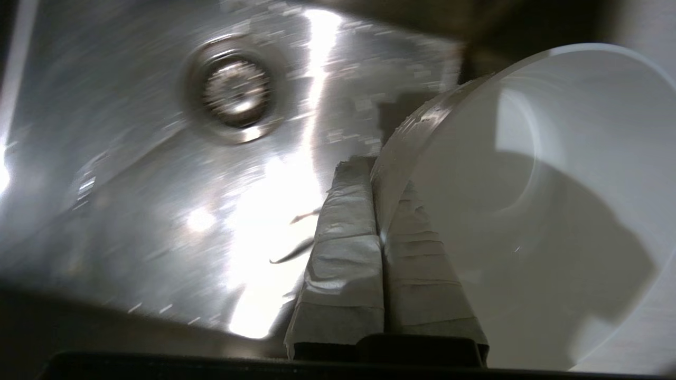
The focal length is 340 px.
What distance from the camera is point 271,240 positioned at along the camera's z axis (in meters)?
0.382

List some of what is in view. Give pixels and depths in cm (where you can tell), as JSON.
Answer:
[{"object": "round drain strainer", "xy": [236, 90], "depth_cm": 38.4}, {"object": "white bowl", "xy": [528, 200]}, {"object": "sink", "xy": [132, 211], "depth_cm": 37.7}]

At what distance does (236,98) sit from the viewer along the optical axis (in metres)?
0.384

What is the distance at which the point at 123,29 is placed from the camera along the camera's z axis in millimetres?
377

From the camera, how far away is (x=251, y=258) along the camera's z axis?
1.248ft

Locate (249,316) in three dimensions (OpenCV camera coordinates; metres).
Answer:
(-0.101, 0.140, 0.377)

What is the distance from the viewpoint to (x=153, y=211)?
37.8cm

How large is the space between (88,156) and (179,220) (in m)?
0.123

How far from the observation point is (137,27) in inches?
14.85

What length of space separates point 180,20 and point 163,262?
272 mm

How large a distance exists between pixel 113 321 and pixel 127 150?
0.622 ft

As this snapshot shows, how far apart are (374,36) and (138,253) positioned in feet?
1.181

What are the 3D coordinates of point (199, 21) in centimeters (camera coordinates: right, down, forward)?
(-15.7, -19.1, 38.0)

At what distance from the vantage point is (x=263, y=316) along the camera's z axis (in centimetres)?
37.6

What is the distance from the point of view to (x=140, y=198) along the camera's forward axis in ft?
1.237
